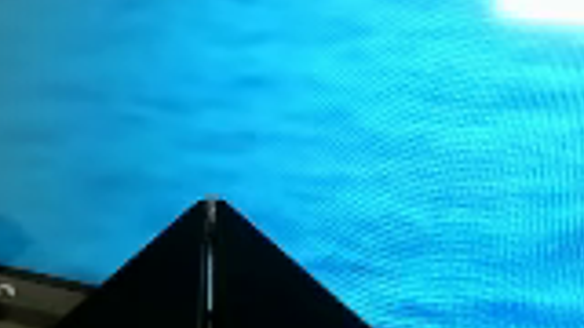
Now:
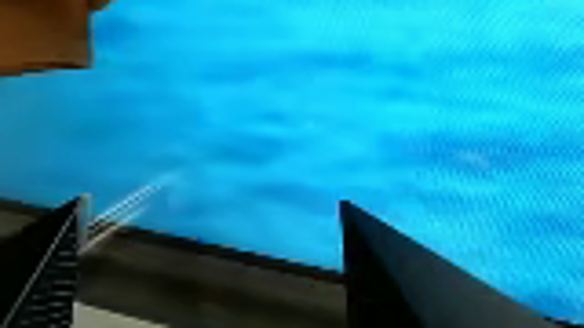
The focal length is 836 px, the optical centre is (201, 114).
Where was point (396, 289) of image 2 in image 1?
on the gripper
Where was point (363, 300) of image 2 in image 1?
on the gripper
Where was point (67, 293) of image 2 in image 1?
on the gripper
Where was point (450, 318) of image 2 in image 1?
on the gripper
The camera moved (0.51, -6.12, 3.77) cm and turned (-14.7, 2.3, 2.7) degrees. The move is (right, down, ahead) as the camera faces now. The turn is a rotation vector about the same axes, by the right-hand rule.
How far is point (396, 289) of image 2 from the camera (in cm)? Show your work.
In image 1: it moves with the camera, so can't triangulate
Estimated depth ≈ 13.1 cm
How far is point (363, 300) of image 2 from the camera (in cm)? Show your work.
In image 1: it moves with the camera, so can't triangulate
Estimated depth ≈ 14.9 cm
